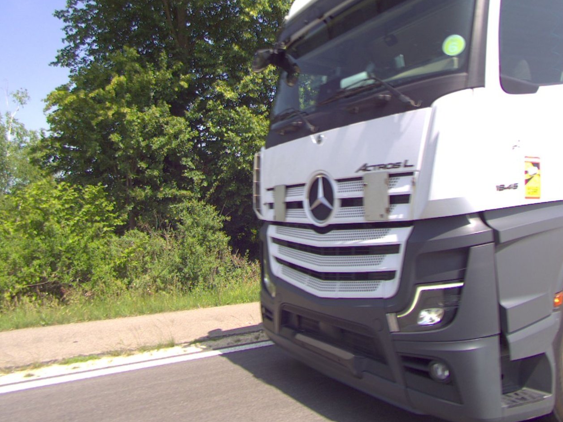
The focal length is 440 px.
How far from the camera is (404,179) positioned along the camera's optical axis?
4.21 m

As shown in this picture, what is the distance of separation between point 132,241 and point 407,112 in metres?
7.37

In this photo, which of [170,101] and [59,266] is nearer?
[59,266]

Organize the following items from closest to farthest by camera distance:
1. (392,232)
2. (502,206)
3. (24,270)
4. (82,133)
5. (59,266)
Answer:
(502,206) → (392,232) → (24,270) → (59,266) → (82,133)

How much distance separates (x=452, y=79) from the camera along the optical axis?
19.3ft

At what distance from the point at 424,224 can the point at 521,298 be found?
965 mm

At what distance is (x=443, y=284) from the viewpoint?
3.87 metres

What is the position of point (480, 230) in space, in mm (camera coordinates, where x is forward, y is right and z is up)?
(3574, 1567, -143)

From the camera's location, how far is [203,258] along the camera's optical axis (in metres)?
10.5

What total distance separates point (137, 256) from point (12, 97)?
81.5ft

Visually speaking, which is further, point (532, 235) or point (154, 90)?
point (154, 90)

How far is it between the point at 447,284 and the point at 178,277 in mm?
7617

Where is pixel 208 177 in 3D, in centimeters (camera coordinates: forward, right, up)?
(1251, -210, 92)

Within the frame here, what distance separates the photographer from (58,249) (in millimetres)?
8702

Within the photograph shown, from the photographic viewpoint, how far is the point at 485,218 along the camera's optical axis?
3.51m

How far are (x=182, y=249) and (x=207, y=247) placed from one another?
637 millimetres

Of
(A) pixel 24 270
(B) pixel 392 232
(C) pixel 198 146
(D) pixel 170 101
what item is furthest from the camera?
(C) pixel 198 146

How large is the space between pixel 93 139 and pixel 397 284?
9285 millimetres

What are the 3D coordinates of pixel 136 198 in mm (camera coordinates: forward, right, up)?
(12460, -4160, 337)

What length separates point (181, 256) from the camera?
34.0 feet

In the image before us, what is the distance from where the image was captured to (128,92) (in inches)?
453

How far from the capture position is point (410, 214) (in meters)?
4.17
